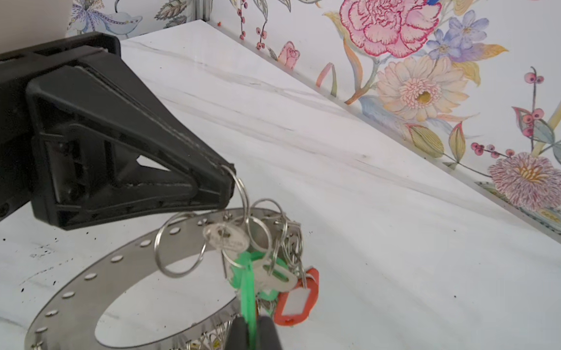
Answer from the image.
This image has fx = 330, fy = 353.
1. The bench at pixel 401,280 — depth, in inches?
15.5
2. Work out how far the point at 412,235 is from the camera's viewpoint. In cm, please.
44.0
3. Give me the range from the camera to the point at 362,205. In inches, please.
18.0
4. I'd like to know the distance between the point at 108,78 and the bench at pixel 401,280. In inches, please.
14.5
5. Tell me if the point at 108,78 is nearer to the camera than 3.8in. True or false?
False.
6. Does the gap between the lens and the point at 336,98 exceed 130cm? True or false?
False.
